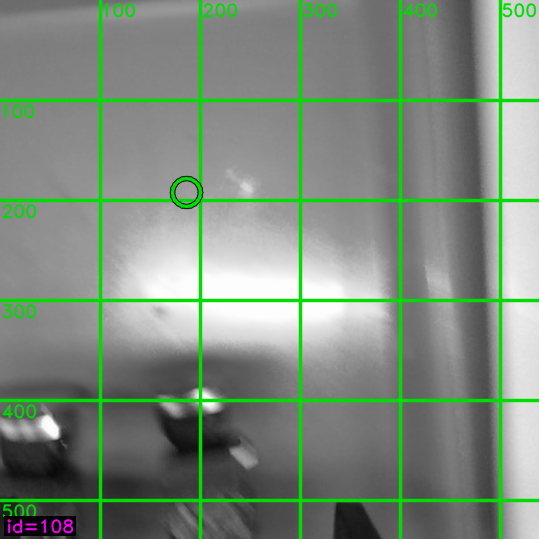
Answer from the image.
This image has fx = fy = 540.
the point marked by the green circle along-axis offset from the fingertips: 10.0 centimetres
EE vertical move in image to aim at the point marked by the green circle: up
